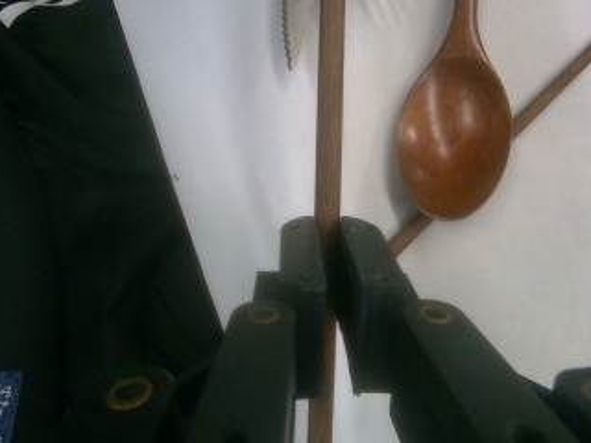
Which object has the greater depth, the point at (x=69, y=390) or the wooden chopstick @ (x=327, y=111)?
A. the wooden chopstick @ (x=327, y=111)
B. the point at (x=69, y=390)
B. the point at (x=69, y=390)
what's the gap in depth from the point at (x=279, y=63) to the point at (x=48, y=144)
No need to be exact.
0.04 m
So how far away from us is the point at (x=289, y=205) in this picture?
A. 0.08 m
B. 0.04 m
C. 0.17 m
C. 0.17 m
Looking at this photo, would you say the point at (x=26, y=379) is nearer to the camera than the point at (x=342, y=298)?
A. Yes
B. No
B. No
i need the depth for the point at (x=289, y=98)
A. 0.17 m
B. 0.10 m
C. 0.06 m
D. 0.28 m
A. 0.17 m
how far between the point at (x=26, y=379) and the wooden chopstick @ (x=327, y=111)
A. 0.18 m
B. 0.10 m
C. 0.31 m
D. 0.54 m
A. 0.18 m
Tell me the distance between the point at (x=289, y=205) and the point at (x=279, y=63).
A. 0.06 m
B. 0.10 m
A. 0.06 m
